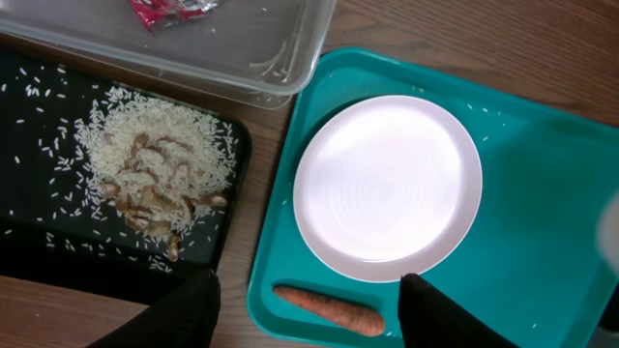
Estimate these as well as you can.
Input: With two side-by-side cameras at this spot, which would have the smaller pixel offset between views: the carrot or the red wrapper?
Output: the carrot
Input: To blur out the red wrapper for privacy, which half of the image should I blur, right or left?
Output: left
Input: To bring the red wrapper horizontally closer to the carrot, is moving it rightward in the image the wrong way?
Output: no
Input: Suppose the picture were reflected as in a mirror. Where would the carrot sit relative to the gripper, left or right?
Output: left
Input: If the two vertical halves of the frame changed places, would the part of the large teal tray at column 525, row 275 be found to the left of the centre line?
Output: yes
